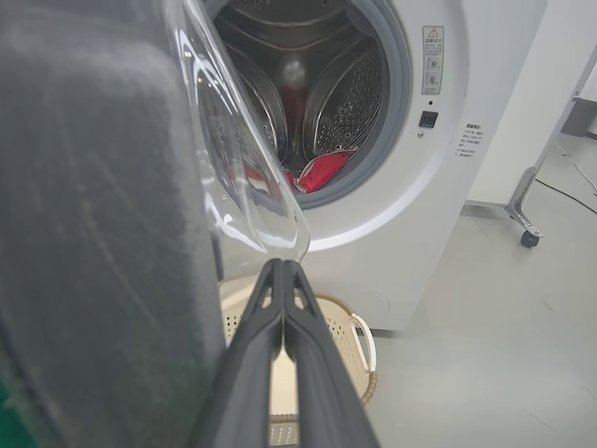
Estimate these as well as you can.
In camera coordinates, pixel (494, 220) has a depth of 120 centimeters.
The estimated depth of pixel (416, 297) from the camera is 59 centimeters.
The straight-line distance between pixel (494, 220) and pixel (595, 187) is 94 centimeters.
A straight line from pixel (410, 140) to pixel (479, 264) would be 68 centimeters long.
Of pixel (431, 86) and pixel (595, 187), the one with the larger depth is pixel (595, 187).
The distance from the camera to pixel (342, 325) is 54 centimeters.
